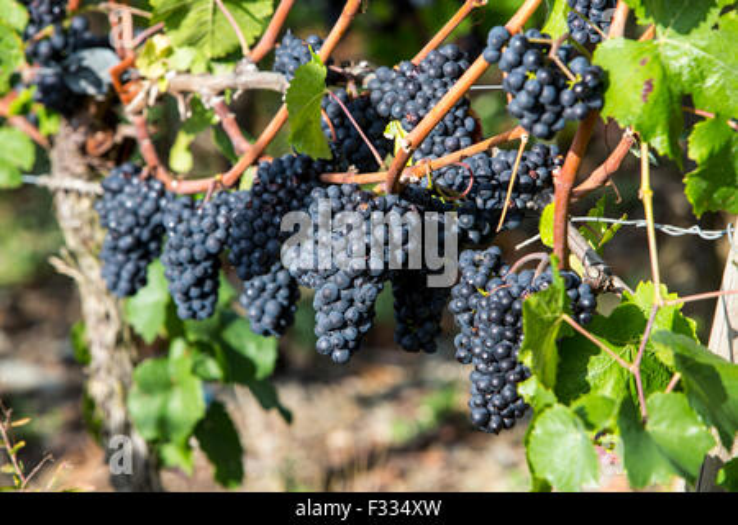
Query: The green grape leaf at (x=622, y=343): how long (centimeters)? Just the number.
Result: 11.6
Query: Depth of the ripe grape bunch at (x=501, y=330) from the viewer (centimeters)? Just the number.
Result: 84.9
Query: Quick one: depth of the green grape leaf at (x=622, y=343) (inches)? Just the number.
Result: 34.3
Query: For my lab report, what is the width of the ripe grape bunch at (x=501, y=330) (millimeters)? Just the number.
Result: 103
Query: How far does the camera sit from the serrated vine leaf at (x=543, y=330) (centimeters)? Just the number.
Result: 79.4
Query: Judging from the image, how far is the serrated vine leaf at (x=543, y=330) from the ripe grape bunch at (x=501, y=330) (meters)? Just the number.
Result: 0.059
